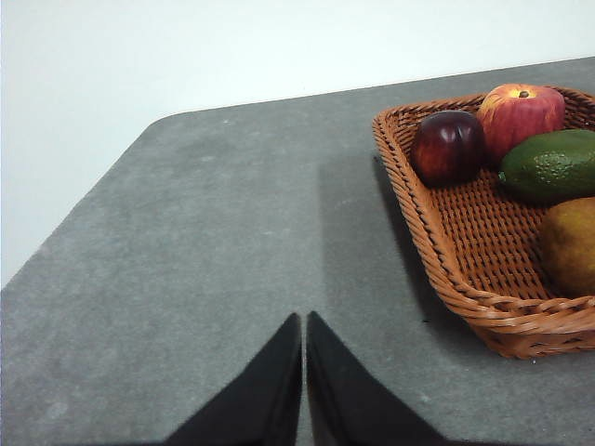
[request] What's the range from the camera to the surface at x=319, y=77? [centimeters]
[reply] 69.5
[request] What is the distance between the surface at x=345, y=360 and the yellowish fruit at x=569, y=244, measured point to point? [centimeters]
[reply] 20.1
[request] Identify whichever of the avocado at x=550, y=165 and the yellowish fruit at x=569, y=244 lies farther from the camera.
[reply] avocado
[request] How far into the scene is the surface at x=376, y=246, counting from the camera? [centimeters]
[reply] 33.7
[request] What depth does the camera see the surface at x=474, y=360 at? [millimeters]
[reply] 238
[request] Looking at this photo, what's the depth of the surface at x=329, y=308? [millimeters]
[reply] 287
